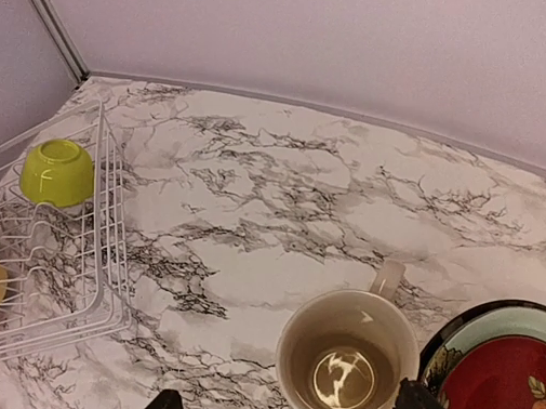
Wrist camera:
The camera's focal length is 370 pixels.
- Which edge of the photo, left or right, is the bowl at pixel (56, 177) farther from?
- Right
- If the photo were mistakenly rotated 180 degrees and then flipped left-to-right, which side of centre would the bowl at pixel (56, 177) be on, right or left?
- Left
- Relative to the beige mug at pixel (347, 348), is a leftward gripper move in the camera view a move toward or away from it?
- Away from
